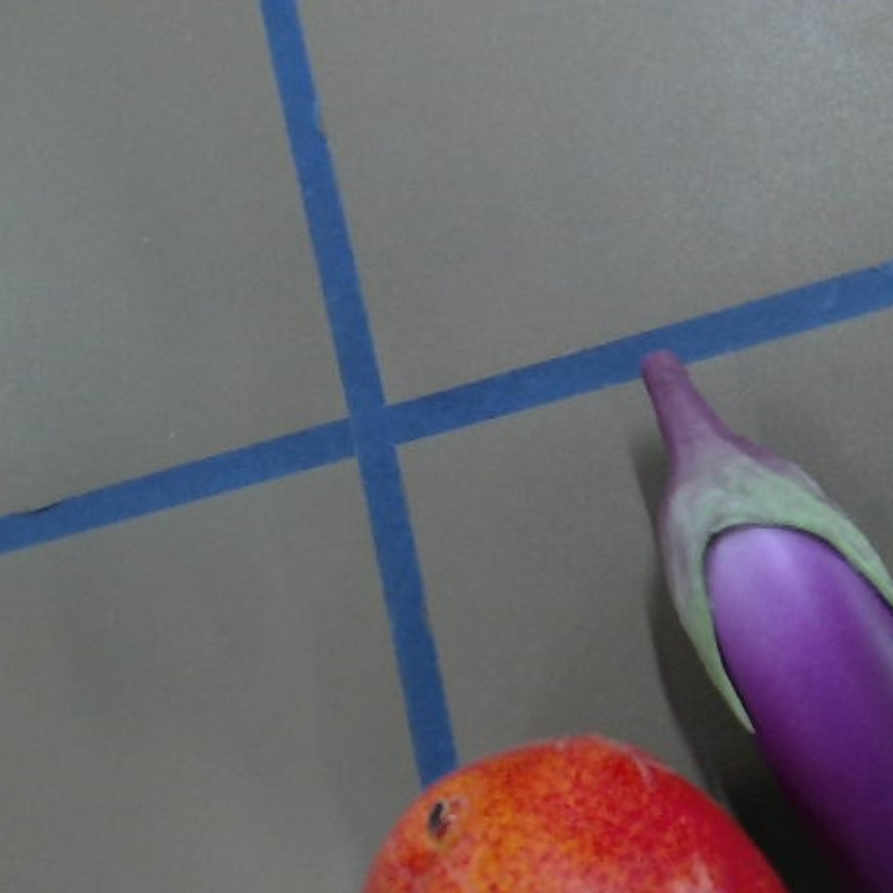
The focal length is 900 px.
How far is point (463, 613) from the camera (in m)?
0.211
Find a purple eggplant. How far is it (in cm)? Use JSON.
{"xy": [811, 645], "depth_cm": 15.8}
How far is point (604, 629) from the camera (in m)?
0.204
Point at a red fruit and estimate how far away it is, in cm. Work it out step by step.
Pixel: (572, 837)
Opposite edges: (388, 838), (749, 838)
Apparent span = 749 - 388 = 361 px
True span ≈ 6.0 cm
Distance from the camera = focal length * true span / apparent span = 900 * 6.0 / 361 = 15.0 cm
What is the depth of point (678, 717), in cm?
19.8
